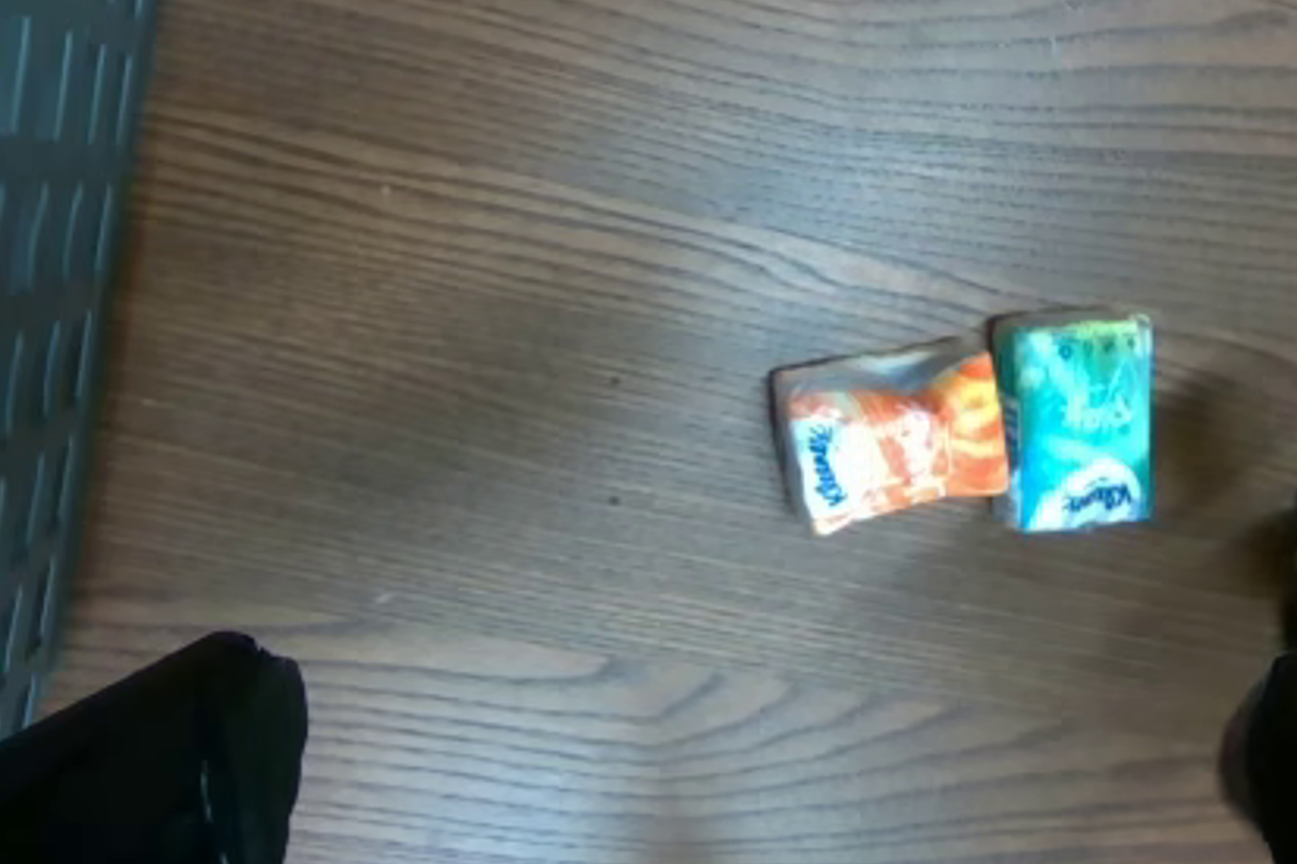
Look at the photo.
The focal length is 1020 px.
Input: Work out how far the small orange packet at [890, 416] is from the camera's viewpoint. Answer in mm.
Output: 341
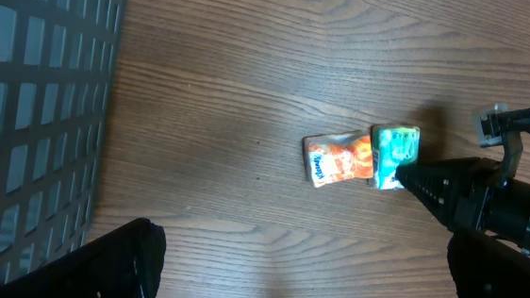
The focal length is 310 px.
Input: Work out how far the small orange packet at [338, 156] is from the camera's viewpoint. Answer in mm.
Output: 341
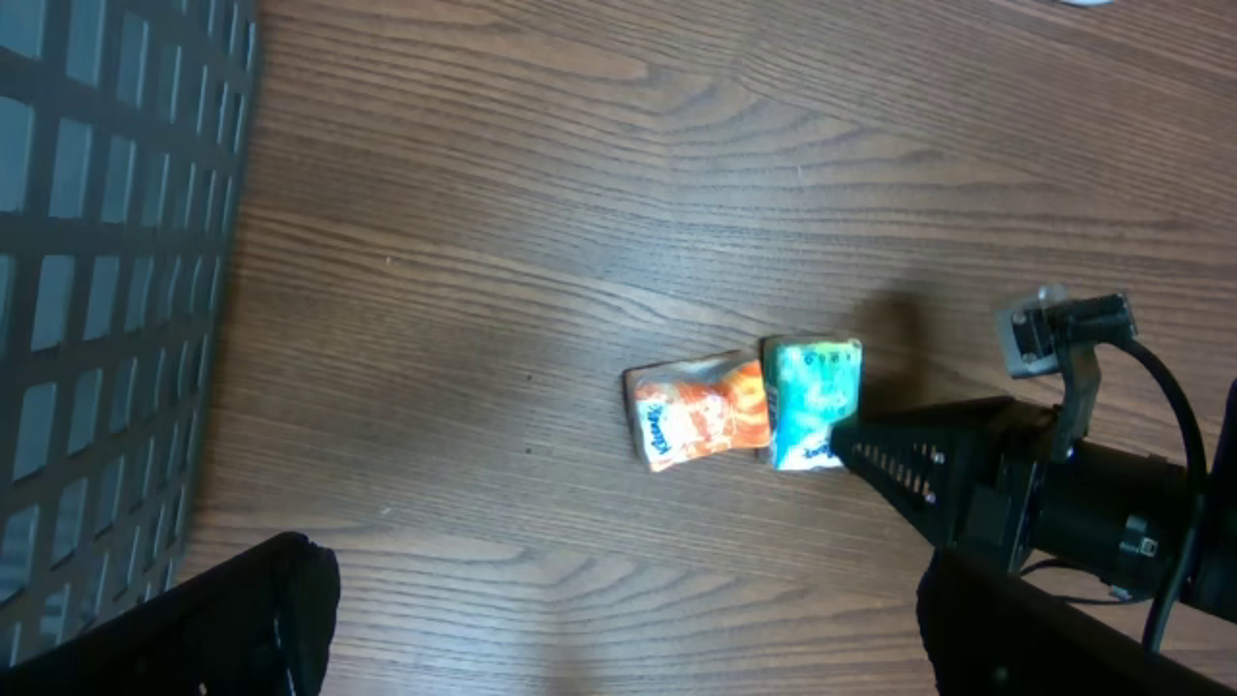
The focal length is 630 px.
Input: Work out how far the small orange packet at [698, 405] is from the camera's viewpoint. Answer in mm.
Output: 341
